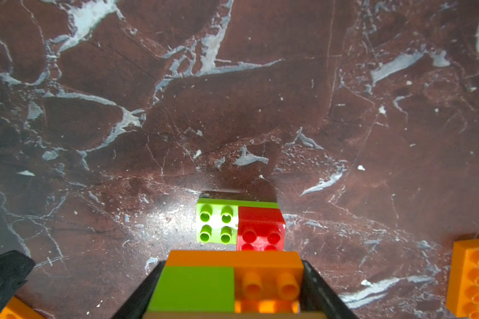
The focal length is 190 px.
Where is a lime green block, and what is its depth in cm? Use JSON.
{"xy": [191, 288], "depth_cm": 7.4}
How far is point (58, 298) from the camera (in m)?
0.182
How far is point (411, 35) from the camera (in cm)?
12.0
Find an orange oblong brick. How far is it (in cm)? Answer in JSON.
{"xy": [268, 272], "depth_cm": 8.5}
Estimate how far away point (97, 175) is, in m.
0.151
